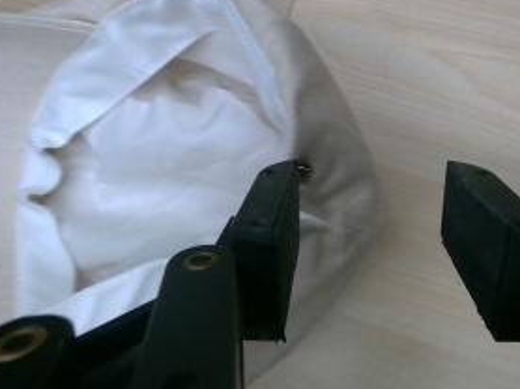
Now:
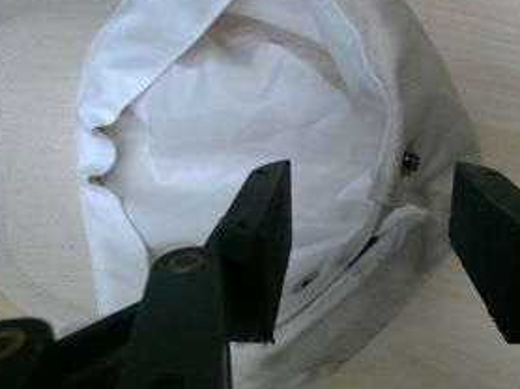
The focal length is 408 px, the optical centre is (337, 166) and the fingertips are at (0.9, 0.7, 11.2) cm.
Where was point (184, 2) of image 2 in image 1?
[143, 44]
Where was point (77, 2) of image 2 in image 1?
[47, 36]
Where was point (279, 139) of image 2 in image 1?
[216, 168]
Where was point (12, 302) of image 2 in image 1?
out of view
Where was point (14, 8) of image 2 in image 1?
out of view
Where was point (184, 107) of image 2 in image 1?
[132, 135]
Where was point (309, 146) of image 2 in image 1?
[242, 176]
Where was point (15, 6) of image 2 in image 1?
out of view
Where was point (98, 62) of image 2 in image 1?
[58, 90]
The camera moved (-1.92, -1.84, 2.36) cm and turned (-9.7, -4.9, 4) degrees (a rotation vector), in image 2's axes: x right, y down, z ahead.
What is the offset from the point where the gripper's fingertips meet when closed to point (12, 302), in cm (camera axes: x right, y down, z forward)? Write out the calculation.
Same point in image 1: out of view, so can't triangulate
Depth by eye ≈ 25.5 cm
Right of the camera ≈ -20.6 cm
Down from the camera ≈ 8.6 cm
Offset = (right, down, depth) - fingertips = (-20.6, 8.6, 25.5) - (0.9, 0.7, 11.2) = (-21.5, 7.9, 14.3) cm
Is that point where the fingertips would close? no
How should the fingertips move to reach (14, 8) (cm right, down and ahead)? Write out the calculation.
Same point in image 1: out of view, so can't triangulate
Depth by eye ≈ 23.5 cm
Right of the camera ≈ -18.9 cm
Down from the camera ≈ -9.2 cm
Offset = (right, down, depth) - fingertips = (-18.9, -9.2, 23.5) - (0.9, 0.7, 11.2) = (-19.8, -9.9, 12.3) cm
Is that point where the fingertips would close? no
